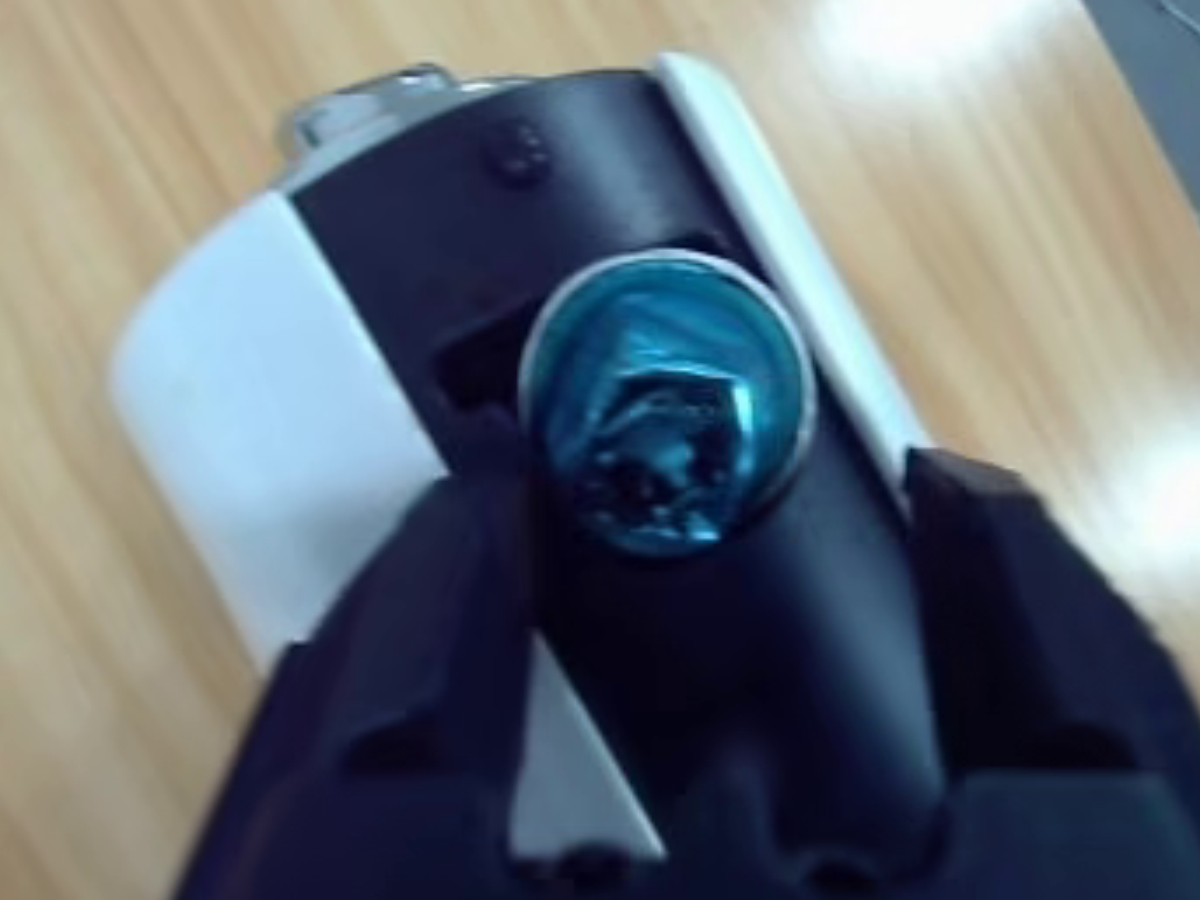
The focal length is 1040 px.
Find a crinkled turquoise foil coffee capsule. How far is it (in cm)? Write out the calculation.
Position in the image: (666, 397)
Edges: (584, 270), (749, 517)
Apparent span = sqrt((749 - 584)**2 + (517 - 270)**2) = 297 px
True span ~ 3.4 cm
Distance from the camera = focal length * true span / apparent span = 1040 * 3.4 / 297 = 11.9 cm
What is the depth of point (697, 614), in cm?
12.1
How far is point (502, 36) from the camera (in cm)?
36.0
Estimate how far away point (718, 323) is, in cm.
12.3
